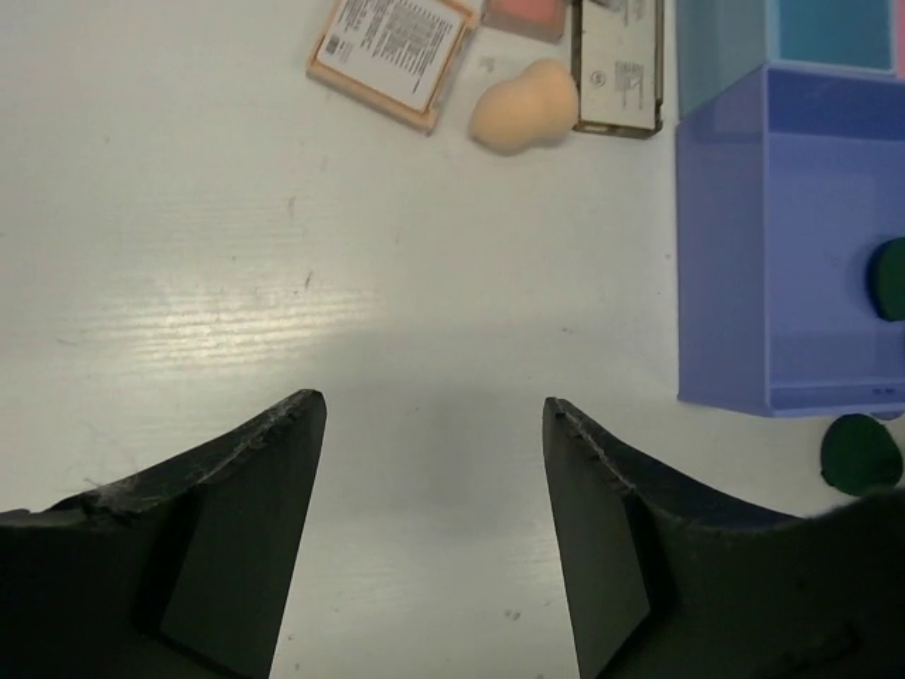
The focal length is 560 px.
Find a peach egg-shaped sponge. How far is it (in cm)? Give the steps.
Position in the image: (529, 109)
Edge pixels: (477, 140), (574, 86)
Apparent size = √((574 - 477)² + (140 - 86)²) = 111 px
Actual size ≈ 5.5 cm
Distance from the camera = focal length × actual size / apparent size = 560 × 5.5 / 111 = 27.7 cm
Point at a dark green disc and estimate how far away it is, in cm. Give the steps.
Position in the image: (887, 262)
Edge pixels: (886, 244), (886, 318)
Apparent size = 318 - 244 = 74 px
Actual size ≈ 4.7 cm
Distance from the camera = focal length × actual size / apparent size = 560 × 4.7 / 74 = 35.6 cm
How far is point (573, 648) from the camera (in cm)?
31.3
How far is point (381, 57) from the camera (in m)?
0.28
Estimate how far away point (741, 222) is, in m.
0.27
